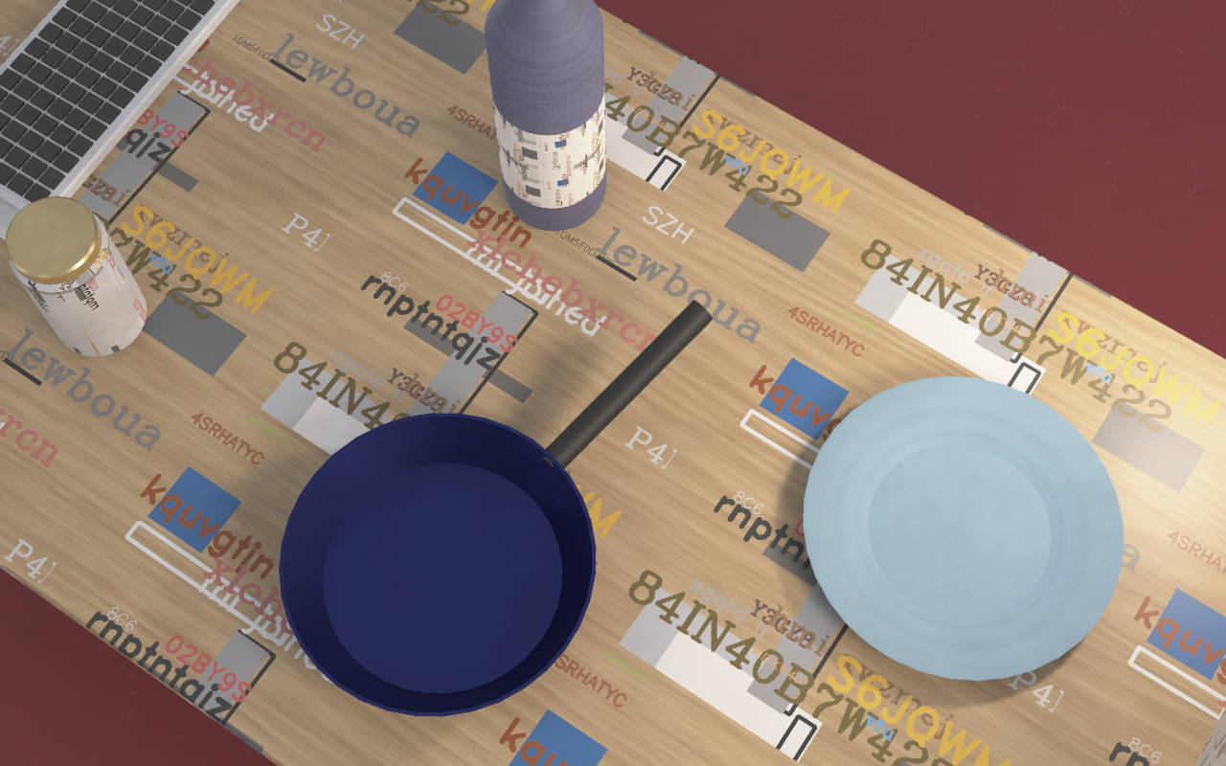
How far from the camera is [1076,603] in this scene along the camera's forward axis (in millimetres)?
1343

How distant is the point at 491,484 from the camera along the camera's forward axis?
4.576 feet

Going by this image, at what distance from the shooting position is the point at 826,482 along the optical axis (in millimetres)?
1381

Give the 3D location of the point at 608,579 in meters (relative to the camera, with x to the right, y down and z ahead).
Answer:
(-0.003, 0.153, 1.368)

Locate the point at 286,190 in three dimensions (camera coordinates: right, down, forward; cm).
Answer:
(-28.0, -16.6, 150.6)

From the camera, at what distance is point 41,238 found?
1.32m

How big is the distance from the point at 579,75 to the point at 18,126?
0.54 meters

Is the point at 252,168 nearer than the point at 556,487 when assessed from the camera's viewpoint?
No

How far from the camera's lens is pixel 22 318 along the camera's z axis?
145.9 centimetres

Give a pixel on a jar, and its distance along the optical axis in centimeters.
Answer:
[76, 276], 132.4 centimeters

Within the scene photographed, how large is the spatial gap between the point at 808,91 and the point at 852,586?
3.733 ft

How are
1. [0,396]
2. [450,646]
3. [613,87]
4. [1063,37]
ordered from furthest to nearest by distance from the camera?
[1063,37] → [613,87] → [0,396] → [450,646]

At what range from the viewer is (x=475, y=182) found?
150.8 cm

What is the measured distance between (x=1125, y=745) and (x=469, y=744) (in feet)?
1.61

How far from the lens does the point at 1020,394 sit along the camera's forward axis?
140.6cm

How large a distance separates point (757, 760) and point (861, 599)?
147 mm

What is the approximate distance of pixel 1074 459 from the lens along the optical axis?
1.39 metres

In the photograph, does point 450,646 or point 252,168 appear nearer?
point 450,646
